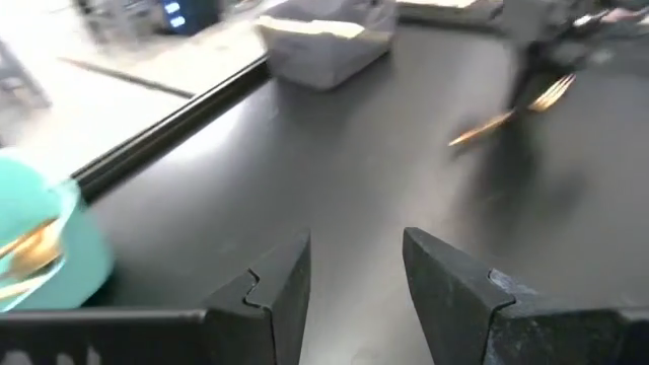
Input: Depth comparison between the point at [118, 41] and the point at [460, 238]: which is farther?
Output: point at [118, 41]
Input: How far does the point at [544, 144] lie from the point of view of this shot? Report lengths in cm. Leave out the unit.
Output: 33.6
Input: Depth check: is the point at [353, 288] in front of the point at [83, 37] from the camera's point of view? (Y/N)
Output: Y
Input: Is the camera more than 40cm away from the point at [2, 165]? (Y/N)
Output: N
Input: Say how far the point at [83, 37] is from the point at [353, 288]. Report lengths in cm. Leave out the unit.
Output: 425.5
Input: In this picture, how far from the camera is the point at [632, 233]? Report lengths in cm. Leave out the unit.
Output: 25.4
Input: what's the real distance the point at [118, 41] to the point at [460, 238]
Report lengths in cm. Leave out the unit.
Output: 387.4
